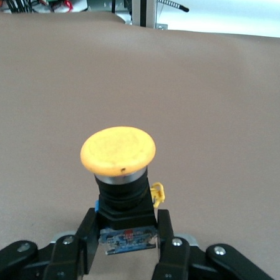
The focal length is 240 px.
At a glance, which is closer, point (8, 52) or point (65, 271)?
point (65, 271)

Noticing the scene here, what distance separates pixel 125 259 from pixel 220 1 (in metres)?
0.570

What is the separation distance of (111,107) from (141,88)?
54mm

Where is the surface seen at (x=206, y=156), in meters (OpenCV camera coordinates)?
(0.072, 0.018, 0.259)

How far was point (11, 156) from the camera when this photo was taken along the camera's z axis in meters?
0.257

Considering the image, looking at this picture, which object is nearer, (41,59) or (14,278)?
(14,278)

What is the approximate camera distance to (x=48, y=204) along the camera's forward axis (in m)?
0.222

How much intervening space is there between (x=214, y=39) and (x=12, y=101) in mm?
338

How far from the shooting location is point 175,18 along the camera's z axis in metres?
0.481

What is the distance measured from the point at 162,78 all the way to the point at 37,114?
0.176 m

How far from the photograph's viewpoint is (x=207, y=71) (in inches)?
14.18

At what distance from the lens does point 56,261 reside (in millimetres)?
99

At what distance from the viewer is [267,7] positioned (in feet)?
1.708

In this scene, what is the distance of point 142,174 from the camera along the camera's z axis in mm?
128

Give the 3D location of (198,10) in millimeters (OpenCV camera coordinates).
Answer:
(122, -272, 507)

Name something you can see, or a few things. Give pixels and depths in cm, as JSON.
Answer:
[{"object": "button", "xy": [120, 167], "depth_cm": 11.4}]

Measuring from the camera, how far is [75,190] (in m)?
0.232

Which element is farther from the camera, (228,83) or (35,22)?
(35,22)
